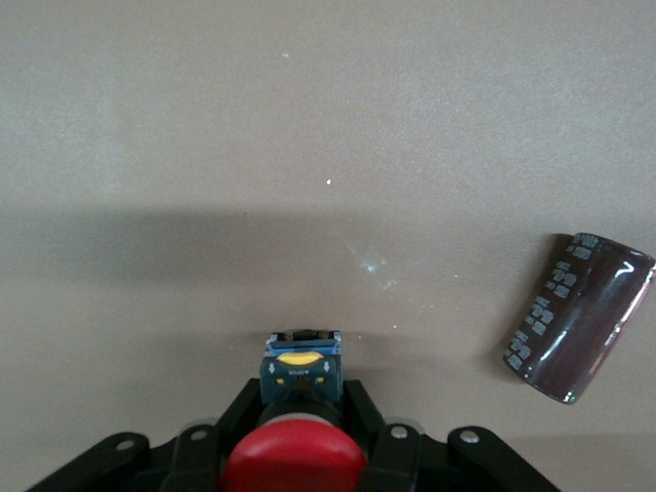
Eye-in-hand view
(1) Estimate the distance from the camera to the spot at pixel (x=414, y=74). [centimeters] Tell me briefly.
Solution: About 15.3 cm.
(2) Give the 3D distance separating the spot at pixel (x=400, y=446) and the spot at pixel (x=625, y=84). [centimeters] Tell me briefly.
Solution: I get 15.9 cm.
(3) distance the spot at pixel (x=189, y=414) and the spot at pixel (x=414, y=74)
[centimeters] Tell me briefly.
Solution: My estimate is 17.3 cm.
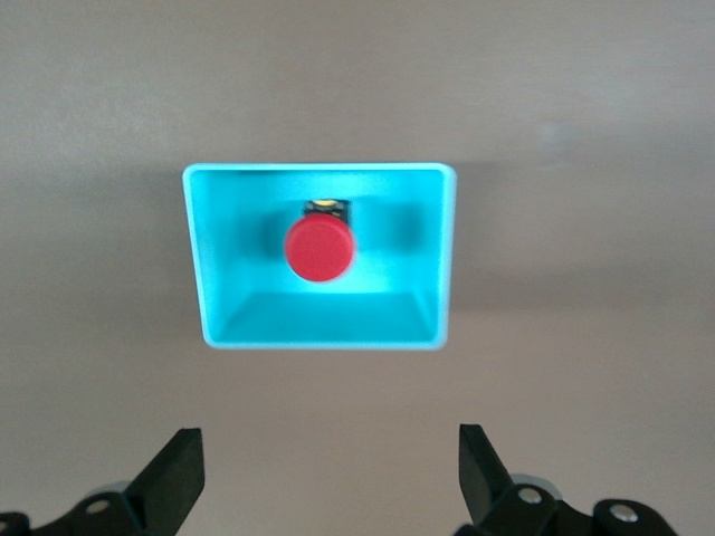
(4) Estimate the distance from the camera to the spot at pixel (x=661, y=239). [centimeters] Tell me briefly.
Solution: About 30.3 cm.
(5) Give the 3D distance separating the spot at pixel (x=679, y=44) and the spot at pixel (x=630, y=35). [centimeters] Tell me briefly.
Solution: I get 3.1 cm.
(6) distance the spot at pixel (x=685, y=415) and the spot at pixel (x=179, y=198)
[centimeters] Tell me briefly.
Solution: My estimate is 42.6 cm.
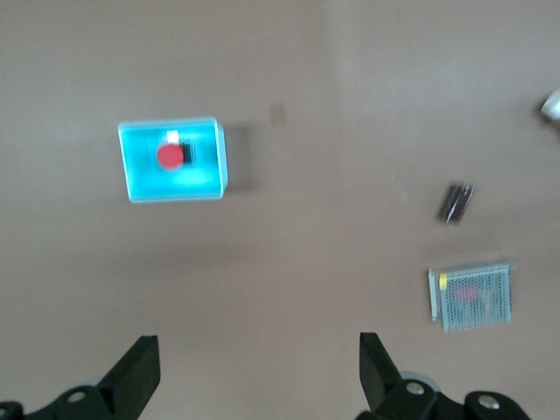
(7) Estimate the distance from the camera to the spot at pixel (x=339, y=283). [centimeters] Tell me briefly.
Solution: About 59.4 cm.
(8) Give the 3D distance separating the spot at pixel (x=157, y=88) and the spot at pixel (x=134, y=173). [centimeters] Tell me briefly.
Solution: I get 14.1 cm.
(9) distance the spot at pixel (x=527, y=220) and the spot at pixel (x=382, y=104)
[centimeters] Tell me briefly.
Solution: My estimate is 30.8 cm.
